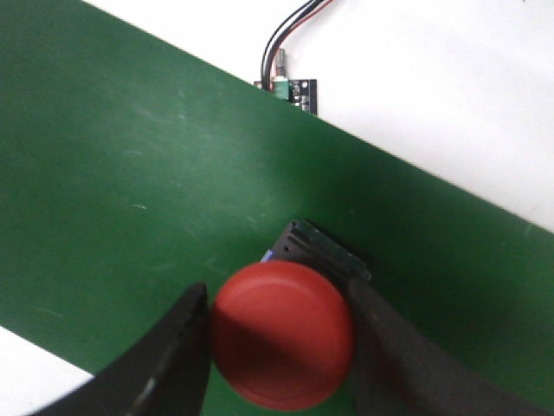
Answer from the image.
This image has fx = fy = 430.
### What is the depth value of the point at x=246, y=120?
around 0.173 metres

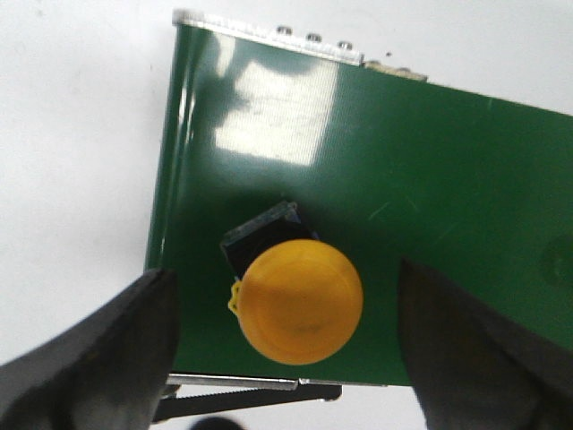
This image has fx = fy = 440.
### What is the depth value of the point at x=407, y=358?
around 0.119 metres

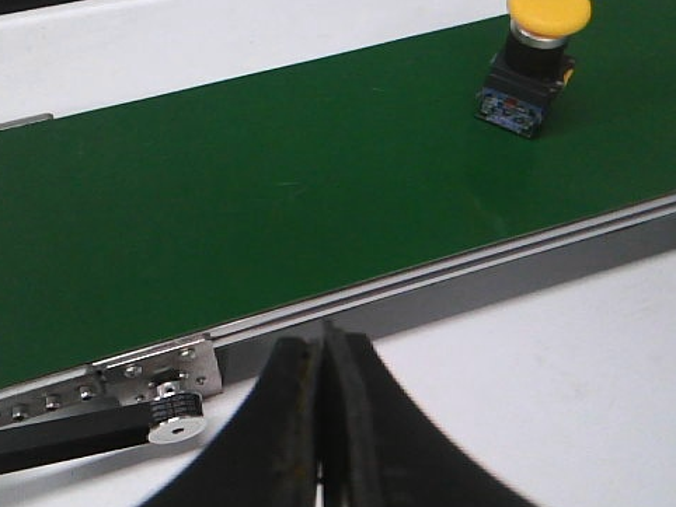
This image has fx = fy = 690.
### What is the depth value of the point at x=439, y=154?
around 0.363 metres

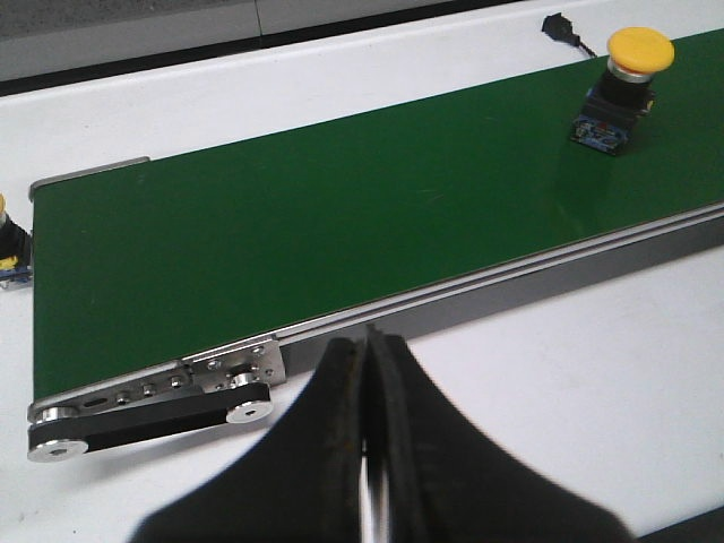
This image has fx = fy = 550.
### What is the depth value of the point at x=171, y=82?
around 0.523 metres

